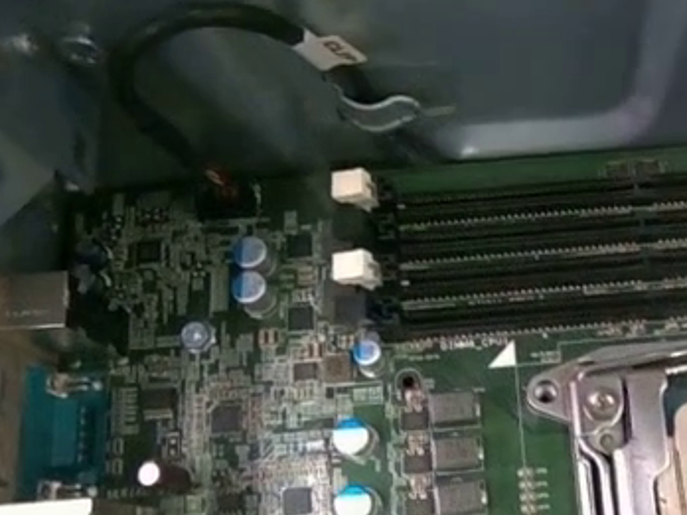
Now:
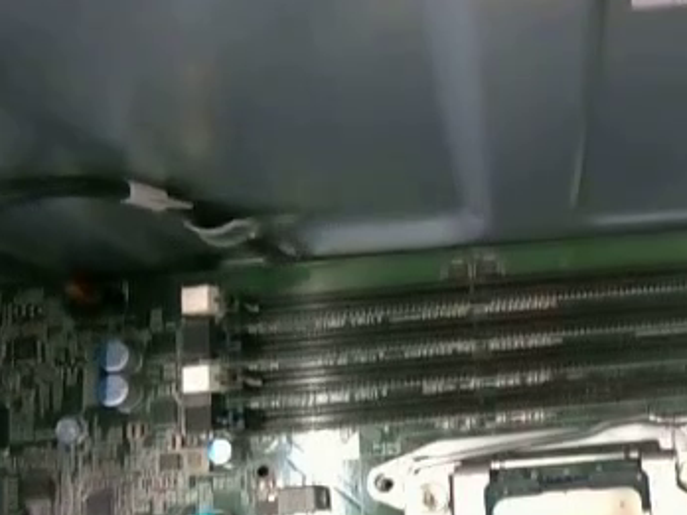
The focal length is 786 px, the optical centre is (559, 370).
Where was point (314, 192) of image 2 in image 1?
[492, 53]
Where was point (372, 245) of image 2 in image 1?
[525, 145]
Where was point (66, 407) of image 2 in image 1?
[191, 313]
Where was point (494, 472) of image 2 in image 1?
[671, 377]
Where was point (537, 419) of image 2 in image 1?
out of view
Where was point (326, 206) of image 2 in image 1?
[497, 78]
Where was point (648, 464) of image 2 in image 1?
out of view
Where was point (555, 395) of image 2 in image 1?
out of view
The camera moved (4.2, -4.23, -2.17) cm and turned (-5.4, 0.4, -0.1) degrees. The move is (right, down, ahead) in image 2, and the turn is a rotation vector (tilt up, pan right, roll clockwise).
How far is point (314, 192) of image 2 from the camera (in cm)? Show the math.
Match in image 1: (492, 53)
Lens distortion: small
Without the rotation = (492, 53) rotated by (5.4, -0.4, 0.1) degrees = (484, -37)
Parallax in y = -37 - 192 = -229 px
Pixels from centre = -37 - 370 = -407 px
Depth = (focal length * move down - pixels from centre * move ahead) / parallax = (786 * (-4.23) - (-407) * (-2.17)) / (-229) = (-3324.78 - 883.19) / (-229) = -4207.97 / (-229) = 18.4 cm
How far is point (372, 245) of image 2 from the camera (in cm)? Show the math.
Match in image 1: (525, 145)
Lens distortion: small
Without the rotation = (525, 145) rotated by (5.4, -0.4, 0.1) degrees = (519, 62)
Parallax in y = 62 - 245 = -183 px
Pixels from centre = 62 - 370 = -308 px
Depth = (focal length * move down - pixels from centre * move ahead) / parallax = (786 * (-4.23) - (-308) * (-2.17)) / (-183) = (-3324.78 - 668.36) / (-183) = -3993.14 / (-183) = 21.8 cm
